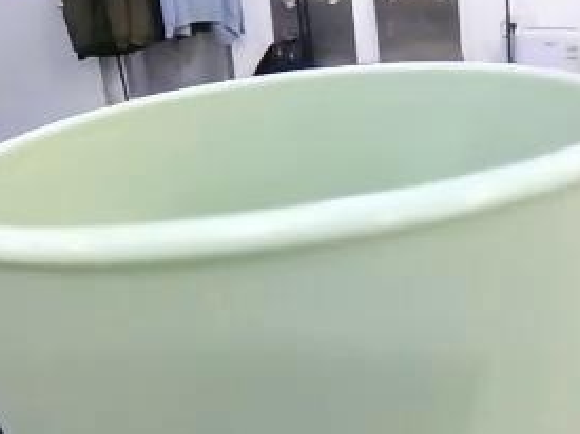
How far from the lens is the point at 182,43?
393.3cm

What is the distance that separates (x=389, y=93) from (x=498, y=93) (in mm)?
19

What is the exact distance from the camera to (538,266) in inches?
2.45

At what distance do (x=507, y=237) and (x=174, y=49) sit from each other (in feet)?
13.242

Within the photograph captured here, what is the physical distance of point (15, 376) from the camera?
0.223ft

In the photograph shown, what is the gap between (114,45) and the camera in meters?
3.696

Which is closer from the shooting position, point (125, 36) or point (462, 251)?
point (462, 251)

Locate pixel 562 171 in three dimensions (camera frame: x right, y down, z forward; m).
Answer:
(0.023, -0.004, 0.062)

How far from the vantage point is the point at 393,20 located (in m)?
3.782

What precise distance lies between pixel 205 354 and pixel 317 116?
70 mm

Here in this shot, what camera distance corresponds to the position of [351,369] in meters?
0.060

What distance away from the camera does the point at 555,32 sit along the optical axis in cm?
361.8

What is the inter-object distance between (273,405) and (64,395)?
1.9 centimetres

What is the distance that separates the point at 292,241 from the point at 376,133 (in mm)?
68

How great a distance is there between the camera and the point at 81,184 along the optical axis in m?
0.110

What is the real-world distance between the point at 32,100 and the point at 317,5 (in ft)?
5.252

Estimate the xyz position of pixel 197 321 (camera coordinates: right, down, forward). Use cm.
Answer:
(-0.7, 0.8, 5.9)

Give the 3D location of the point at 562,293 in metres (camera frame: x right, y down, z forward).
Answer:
(0.024, 0.006, 0.064)

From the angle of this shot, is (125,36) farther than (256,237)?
Yes

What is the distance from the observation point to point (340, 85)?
123 millimetres
